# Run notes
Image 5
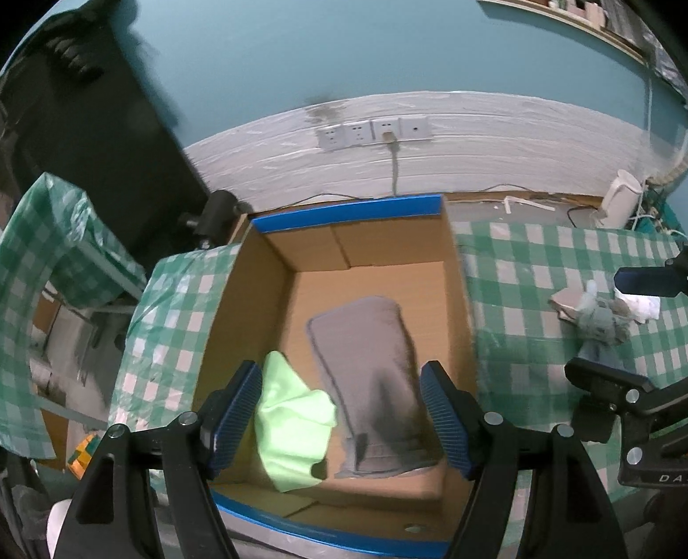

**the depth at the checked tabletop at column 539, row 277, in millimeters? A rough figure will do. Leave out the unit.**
296

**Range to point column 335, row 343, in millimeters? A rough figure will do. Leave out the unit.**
290

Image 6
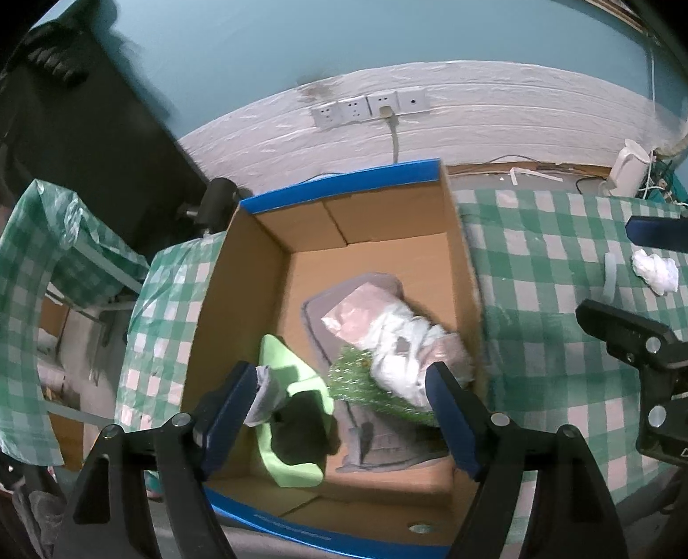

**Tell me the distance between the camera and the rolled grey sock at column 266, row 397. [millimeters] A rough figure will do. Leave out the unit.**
233

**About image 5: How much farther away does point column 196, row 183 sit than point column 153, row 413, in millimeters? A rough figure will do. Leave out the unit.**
567

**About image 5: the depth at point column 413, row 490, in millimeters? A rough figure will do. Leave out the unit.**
202

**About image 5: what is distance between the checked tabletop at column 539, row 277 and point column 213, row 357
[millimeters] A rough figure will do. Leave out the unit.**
403

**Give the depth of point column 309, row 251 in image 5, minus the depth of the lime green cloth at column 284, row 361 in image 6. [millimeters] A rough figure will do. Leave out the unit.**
61

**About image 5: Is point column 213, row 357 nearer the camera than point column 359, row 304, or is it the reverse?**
point column 213, row 357

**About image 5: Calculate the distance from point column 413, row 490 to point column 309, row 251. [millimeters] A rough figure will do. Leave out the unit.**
308

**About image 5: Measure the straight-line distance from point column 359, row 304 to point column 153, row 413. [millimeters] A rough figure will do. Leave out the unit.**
366

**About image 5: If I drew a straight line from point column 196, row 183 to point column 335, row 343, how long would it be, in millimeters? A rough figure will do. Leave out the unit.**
917

